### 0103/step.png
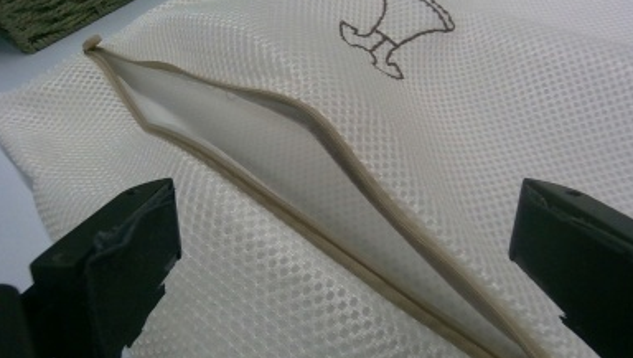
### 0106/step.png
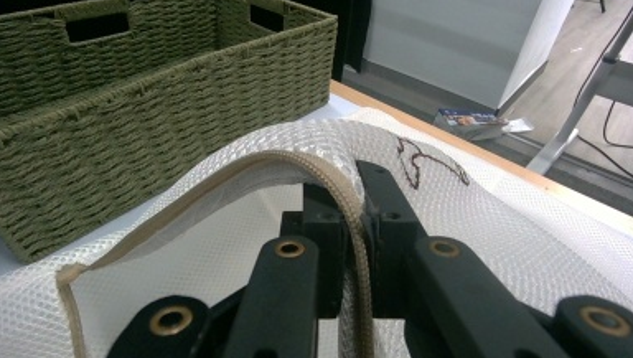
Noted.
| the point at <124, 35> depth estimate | 493 millimetres |
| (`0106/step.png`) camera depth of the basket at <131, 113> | 293 millimetres |
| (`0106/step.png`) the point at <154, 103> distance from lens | 305 millimetres |
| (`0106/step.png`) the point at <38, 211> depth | 277 millimetres |
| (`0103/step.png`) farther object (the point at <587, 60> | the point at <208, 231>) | the point at <587, 60> |
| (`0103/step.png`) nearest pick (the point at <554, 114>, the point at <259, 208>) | the point at <259, 208> |
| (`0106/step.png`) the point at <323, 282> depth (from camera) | 79 millimetres |
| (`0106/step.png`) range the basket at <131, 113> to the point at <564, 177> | 1566 millimetres |
